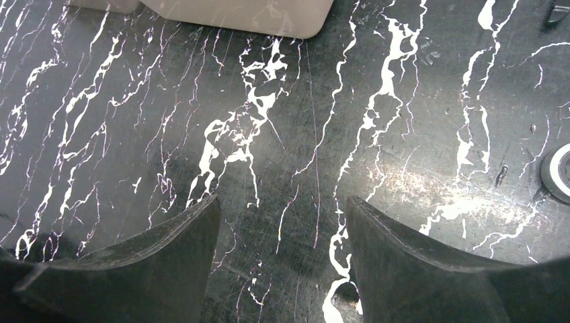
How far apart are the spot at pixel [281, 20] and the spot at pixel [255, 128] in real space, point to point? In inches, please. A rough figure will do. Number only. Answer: 3
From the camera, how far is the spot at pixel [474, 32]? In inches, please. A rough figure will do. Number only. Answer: 8
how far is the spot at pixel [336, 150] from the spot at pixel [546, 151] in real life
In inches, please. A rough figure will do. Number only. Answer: 5
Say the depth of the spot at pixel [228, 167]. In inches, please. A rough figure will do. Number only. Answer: 10
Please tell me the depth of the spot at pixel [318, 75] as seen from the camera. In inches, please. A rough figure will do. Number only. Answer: 9
